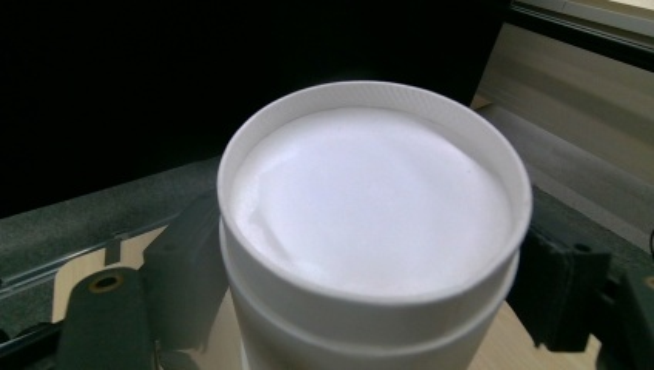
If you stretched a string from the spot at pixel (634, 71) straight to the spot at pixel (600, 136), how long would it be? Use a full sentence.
The distance separating the spot at pixel (634, 71) and the spot at pixel (600, 136) is roughly 0.234 metres.

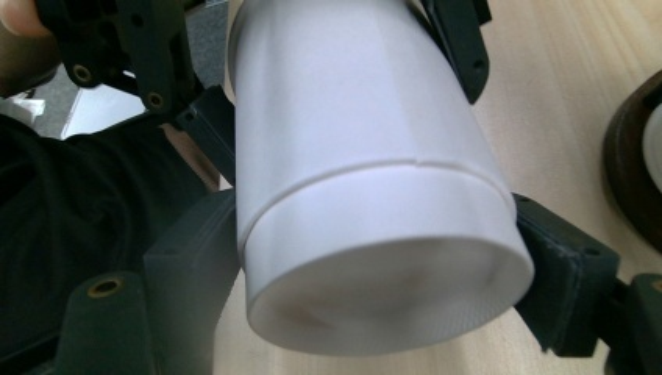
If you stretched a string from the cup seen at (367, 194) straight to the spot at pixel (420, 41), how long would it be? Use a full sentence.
The distance separating the cup seen at (367, 194) and the spot at pixel (420, 41) is roughly 0.044 metres.

